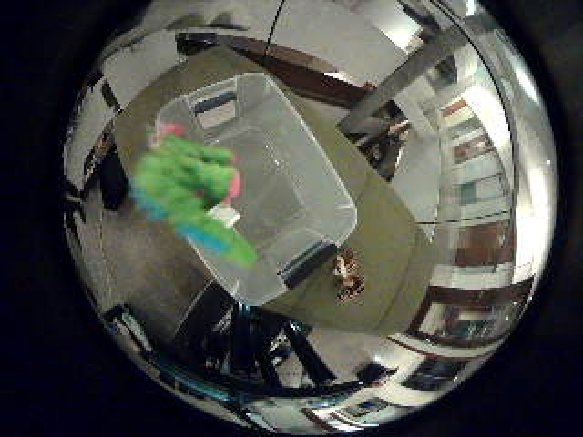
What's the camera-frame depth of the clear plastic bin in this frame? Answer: About 43.8 centimetres.
